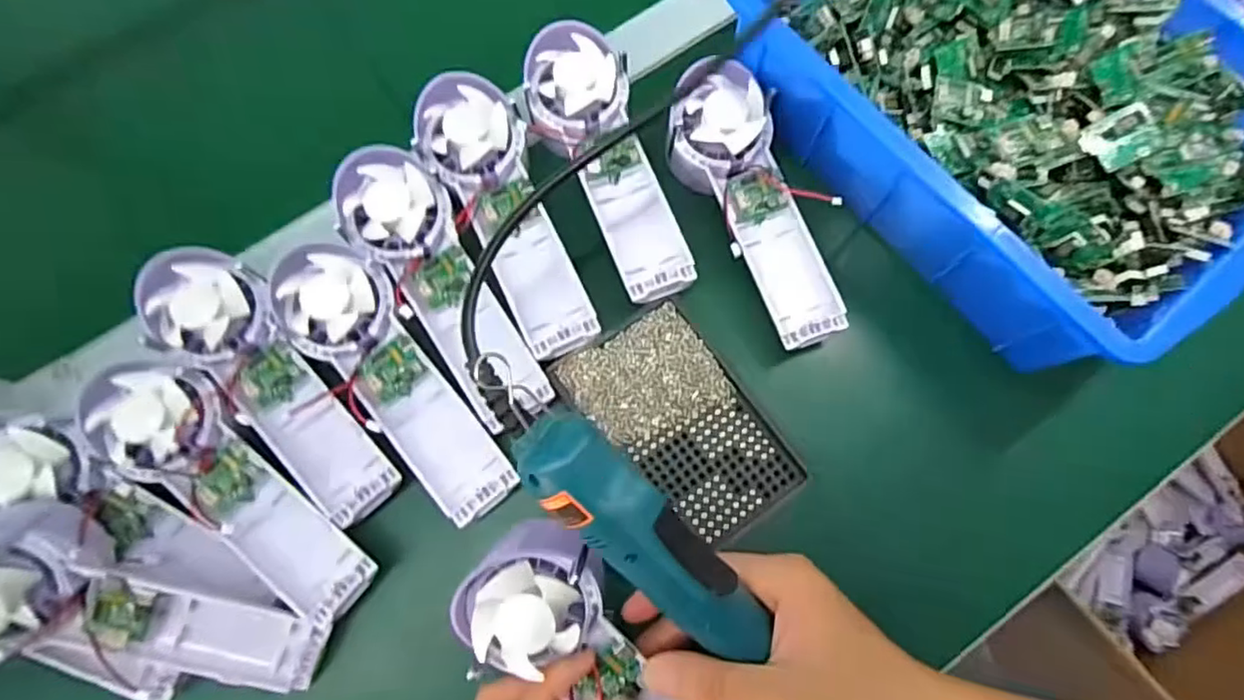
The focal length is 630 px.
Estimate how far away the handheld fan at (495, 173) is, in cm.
37.4
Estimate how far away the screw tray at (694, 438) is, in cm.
35.9
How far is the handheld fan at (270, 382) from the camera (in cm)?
34.3
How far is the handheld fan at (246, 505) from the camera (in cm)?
32.8
